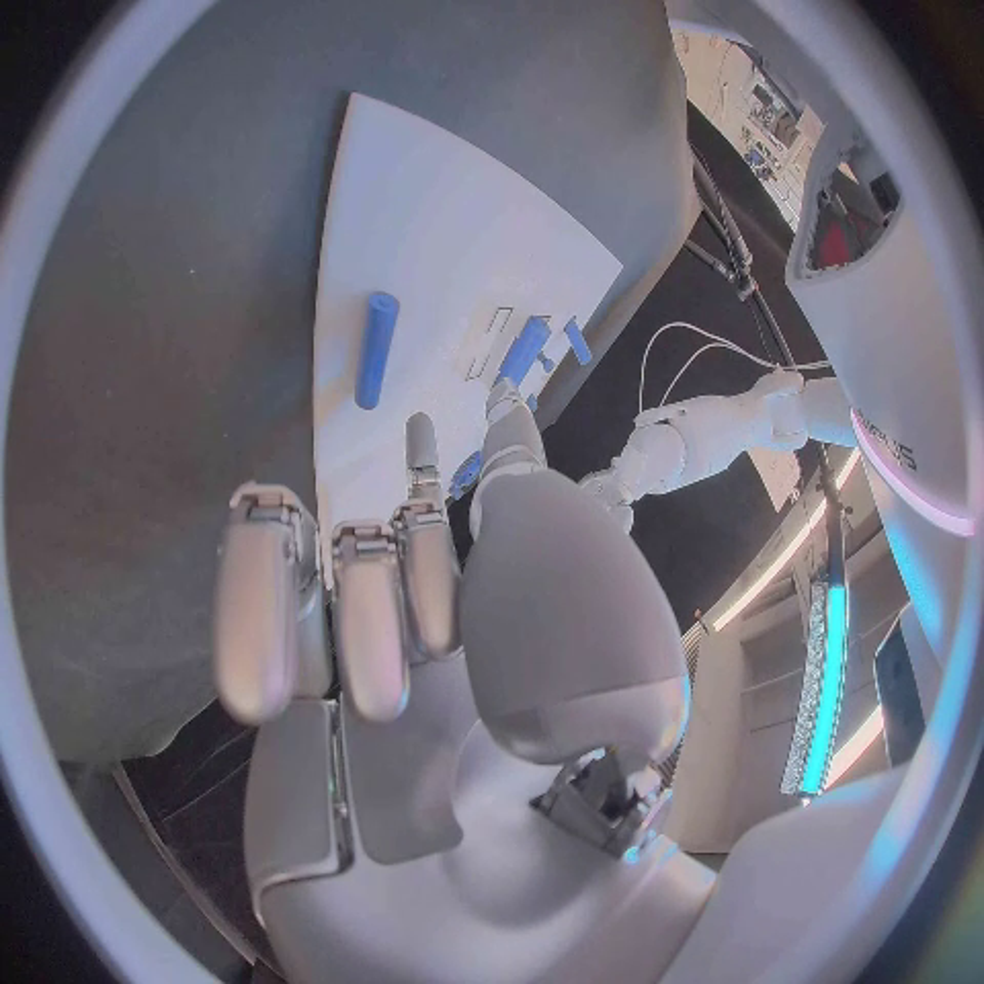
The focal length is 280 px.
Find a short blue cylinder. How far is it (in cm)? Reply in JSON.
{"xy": [380, 316], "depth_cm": 10.1}
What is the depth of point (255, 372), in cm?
8.7
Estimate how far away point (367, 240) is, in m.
0.085
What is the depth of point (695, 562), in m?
0.935
